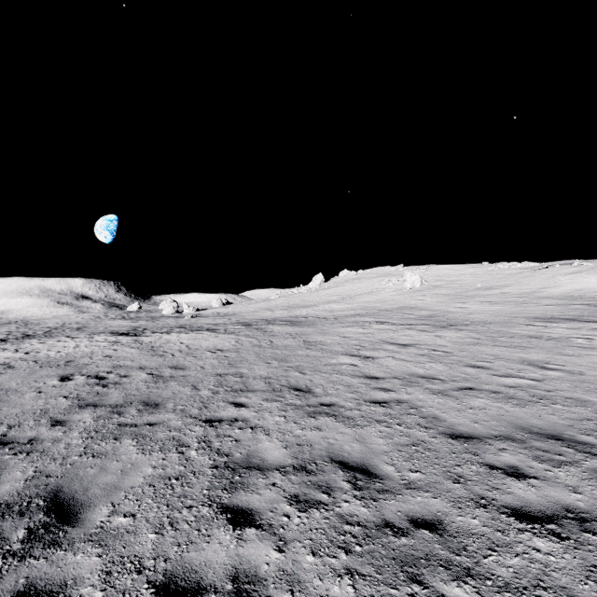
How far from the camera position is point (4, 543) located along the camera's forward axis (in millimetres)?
3453

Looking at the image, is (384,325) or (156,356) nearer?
(156,356)

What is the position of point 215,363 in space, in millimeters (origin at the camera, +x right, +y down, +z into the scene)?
(-3551, 2757, 12695)

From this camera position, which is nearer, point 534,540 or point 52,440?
point 534,540

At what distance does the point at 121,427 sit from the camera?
6648 mm

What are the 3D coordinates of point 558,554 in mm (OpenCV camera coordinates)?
(2742, 2702, 3150)

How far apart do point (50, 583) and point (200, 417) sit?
4169 millimetres

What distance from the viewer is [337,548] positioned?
3.29 m

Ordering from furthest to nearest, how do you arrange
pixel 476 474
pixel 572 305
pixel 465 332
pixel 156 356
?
pixel 572 305, pixel 465 332, pixel 156 356, pixel 476 474

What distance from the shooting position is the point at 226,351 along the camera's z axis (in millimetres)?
15258

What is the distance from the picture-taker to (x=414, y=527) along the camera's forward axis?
3.57m

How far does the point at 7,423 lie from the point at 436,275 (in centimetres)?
5053

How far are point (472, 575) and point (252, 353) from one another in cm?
1227

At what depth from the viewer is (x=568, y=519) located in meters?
3.64

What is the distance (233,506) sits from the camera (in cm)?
399

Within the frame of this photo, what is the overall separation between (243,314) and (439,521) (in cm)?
3974

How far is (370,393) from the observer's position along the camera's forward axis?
840cm

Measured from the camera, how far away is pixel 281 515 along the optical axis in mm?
3818

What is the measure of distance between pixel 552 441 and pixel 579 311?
2129 centimetres

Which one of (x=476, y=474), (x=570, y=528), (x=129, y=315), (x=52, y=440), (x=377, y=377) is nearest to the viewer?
(x=570, y=528)

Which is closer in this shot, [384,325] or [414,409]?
[414,409]

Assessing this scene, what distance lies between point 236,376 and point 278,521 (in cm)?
714

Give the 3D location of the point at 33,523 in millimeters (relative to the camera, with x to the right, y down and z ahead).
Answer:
(-3339, 2835, 3756)
